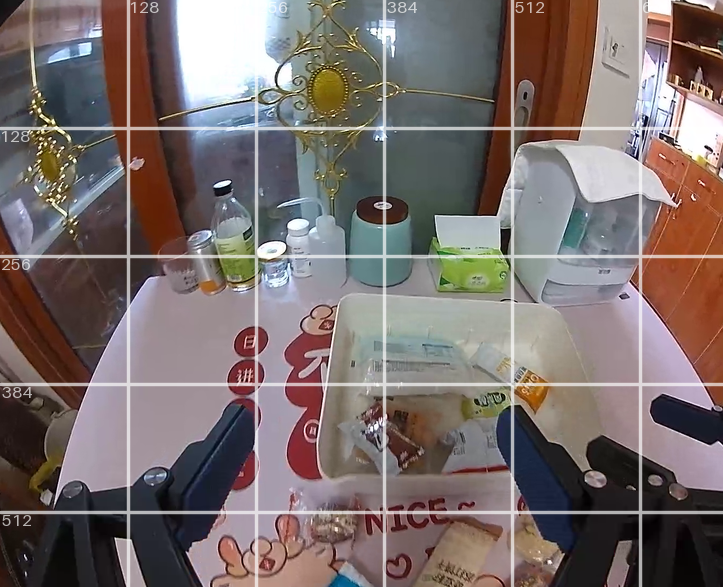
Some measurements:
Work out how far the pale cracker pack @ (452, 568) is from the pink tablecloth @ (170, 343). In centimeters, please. Straight line: 51.4 centimeters.
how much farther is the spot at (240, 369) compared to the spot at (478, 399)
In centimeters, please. The spot at (240, 369) is farther by 5.9 centimeters.
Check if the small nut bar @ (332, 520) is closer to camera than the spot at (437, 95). Yes.
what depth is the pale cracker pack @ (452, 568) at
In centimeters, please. Looks like 23.3 centimeters.
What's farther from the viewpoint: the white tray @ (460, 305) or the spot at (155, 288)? The spot at (155, 288) is deeper.
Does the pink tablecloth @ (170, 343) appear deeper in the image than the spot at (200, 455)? Yes.
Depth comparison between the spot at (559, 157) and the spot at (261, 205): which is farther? I'd go with the spot at (261, 205).
